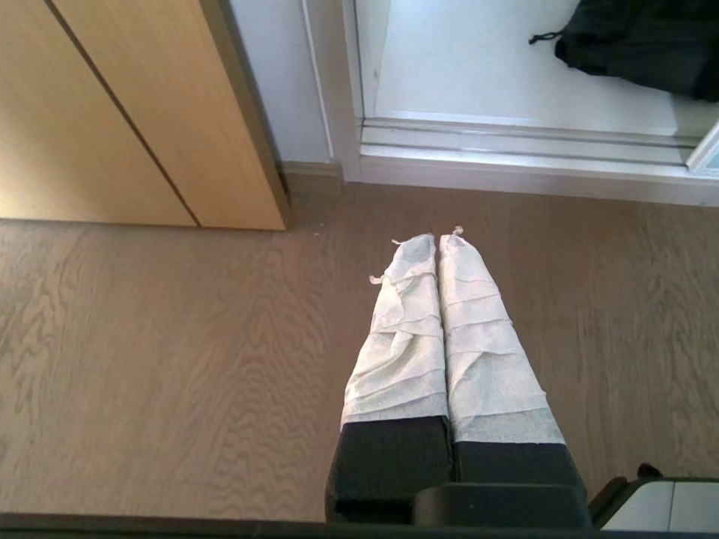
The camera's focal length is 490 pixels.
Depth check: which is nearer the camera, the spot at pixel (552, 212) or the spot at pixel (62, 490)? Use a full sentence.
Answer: Looking at the spot at pixel (552, 212) and the spot at pixel (62, 490), what sits nearer the lens is the spot at pixel (62, 490).
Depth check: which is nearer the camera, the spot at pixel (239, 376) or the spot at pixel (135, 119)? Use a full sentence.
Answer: Looking at the spot at pixel (239, 376) and the spot at pixel (135, 119), what sits nearer the lens is the spot at pixel (135, 119).
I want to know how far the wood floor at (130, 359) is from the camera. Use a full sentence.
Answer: The z-distance from the camera to the wood floor at (130, 359) is 80.0cm.
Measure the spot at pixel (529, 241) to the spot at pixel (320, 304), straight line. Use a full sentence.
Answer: Between the spot at pixel (529, 241) and the spot at pixel (320, 304), the distance is 38.8cm.
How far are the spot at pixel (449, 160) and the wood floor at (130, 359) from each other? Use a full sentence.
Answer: The real-world distance between the spot at pixel (449, 160) and the wood floor at (130, 359) is approximately 63.4cm.
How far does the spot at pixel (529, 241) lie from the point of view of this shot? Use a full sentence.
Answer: The distance between the lens and the spot at pixel (529, 241) is 86.5cm.
